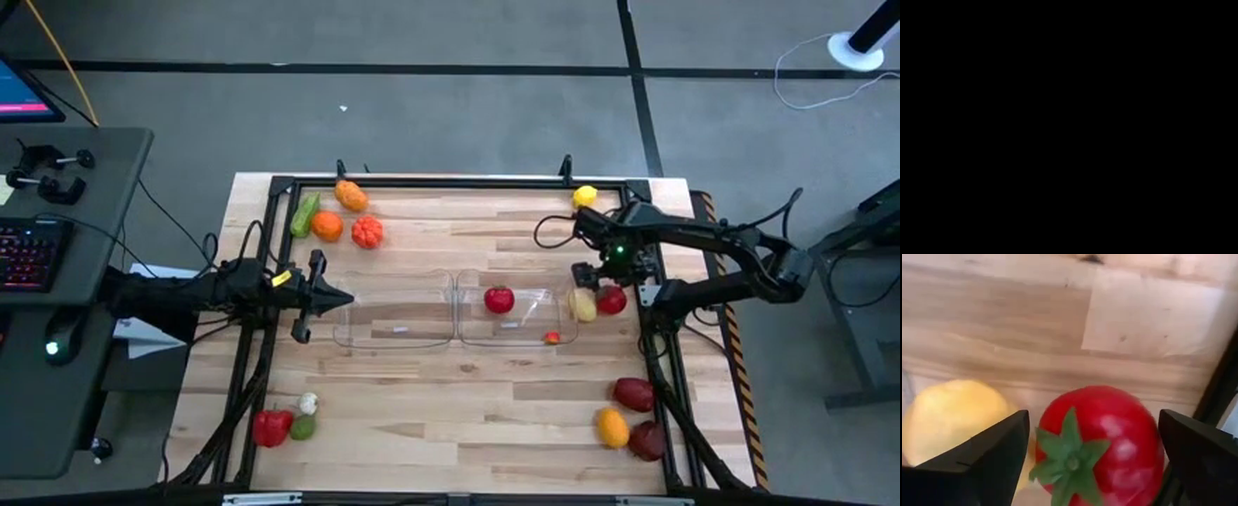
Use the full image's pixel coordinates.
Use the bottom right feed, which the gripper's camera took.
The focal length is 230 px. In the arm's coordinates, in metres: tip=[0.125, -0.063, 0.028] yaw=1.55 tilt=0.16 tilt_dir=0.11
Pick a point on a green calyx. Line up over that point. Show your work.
Green calyx: pixel (1101, 446)
Spot straight below the gripper: (1099, 419)
Gap right in the image ≈ -0.001 m
Gap up in the image ≈ 0.001 m
Image right, in the arm's axes = (cos(yaw), sin(yaw)) = (cos(1.55), sin(1.55)) = (0.021, 1.000)
Image up, in the arm's axes = (-sin(yaw), cos(yaw)) = (-1.000, 0.021)
Move = gap right * image right + gap up * image up = -0.001 * (0.021, 1.000) + 0.001 * (-1.000, 0.021) = (-0.001, -0.001) m
New position = tip + move = (0.125, -0.063) + (-0.001, -0.001) = (0.124, -0.064) m
Length of the move = sqrt((-0.001)^2 + (-0.001)^2) = 0.001 m
Lined up to begin with (within 0.02 m)? 0.001 < 0.02, so yes
